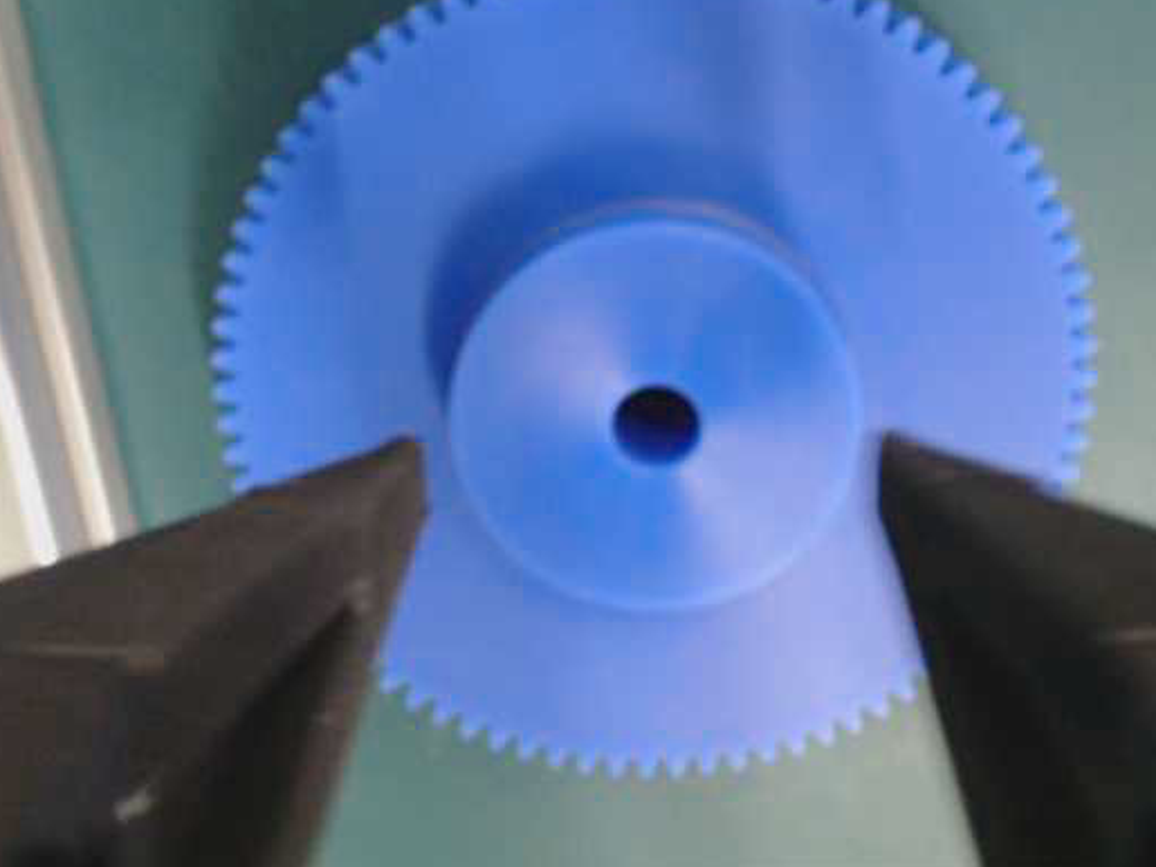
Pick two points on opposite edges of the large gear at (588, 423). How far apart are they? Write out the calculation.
Actual size ≈ 12.6 cm
Edges: (391, 686), (899, 11)
Apparent size = √((899 − 391)² + (686 − 11)²) = 845 px
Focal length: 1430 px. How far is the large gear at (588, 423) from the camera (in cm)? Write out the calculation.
Distance = focal length × actual size ÷ apparent size = 1430 × 12.6 ÷ 845 = 21.3 cm
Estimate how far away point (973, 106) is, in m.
0.195
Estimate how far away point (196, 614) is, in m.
0.109
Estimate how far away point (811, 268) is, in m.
0.200
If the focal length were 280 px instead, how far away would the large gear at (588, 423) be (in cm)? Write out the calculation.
Distance = focal length × actual size ÷ apparent size = 280 × 12.6 ÷ 845 = 4.2 cm
